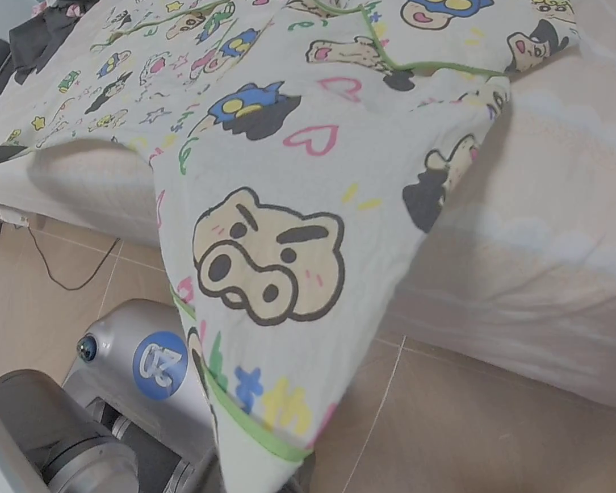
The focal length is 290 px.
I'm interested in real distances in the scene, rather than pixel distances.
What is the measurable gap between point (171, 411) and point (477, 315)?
1.152ft

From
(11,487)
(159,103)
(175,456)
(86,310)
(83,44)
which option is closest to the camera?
(11,487)

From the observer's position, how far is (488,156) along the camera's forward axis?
0.150 m

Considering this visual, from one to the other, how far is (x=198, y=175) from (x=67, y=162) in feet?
1.037

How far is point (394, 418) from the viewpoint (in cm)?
46.4

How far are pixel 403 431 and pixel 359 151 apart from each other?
0.515m

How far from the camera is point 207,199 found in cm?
10.0

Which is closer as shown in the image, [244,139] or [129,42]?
[244,139]

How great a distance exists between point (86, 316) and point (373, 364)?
0.852 meters

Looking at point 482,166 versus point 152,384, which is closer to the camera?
point 482,166

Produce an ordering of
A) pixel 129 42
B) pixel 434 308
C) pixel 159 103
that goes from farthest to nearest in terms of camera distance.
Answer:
pixel 129 42 → pixel 434 308 → pixel 159 103

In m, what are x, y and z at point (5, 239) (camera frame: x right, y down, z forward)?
(-1.656, -0.110, 1.096)

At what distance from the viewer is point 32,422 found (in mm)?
160

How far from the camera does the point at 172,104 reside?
0.178 metres

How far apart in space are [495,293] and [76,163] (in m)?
0.419

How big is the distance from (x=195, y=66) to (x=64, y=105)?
283mm

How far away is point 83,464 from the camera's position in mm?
152

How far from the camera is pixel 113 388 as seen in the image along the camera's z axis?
13.27 inches

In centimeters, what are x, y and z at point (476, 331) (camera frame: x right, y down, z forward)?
(13.8, 6.3, 22.3)

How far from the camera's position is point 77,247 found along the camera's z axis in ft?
2.788

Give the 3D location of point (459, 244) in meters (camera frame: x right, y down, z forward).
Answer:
(0.084, -0.003, 0.160)

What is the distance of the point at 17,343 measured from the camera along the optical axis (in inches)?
31.93

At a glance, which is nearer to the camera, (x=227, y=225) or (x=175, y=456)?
(x=227, y=225)
